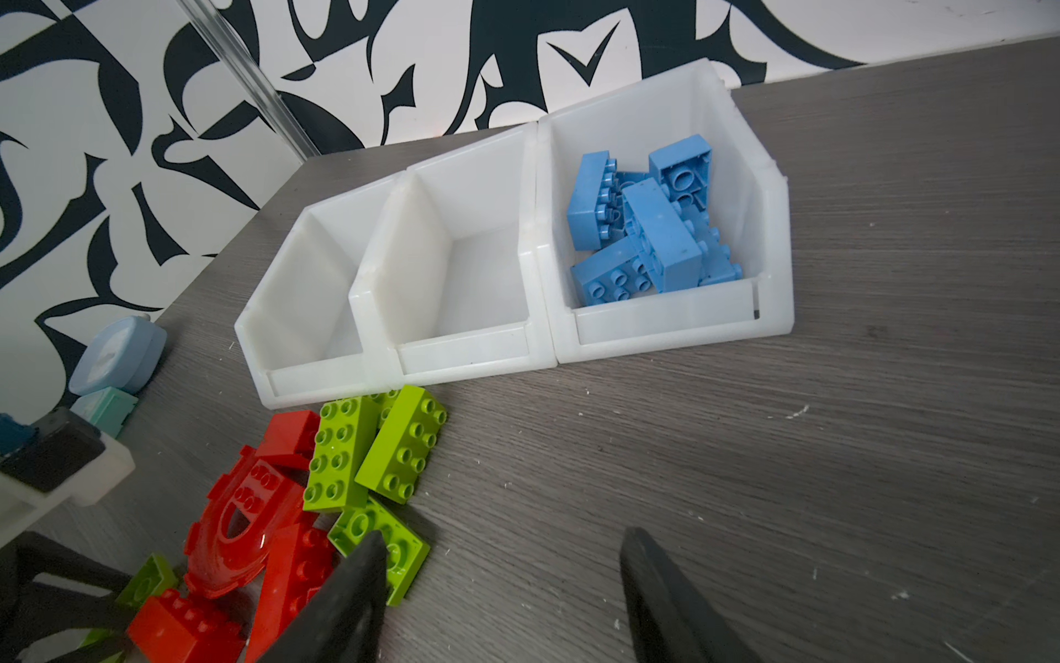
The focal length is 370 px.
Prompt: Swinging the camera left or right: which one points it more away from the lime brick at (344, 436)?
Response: right

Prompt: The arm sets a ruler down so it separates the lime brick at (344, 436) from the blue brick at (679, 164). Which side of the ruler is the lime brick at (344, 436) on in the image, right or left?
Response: left

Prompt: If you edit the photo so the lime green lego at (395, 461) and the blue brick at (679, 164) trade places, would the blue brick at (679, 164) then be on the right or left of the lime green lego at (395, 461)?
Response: left

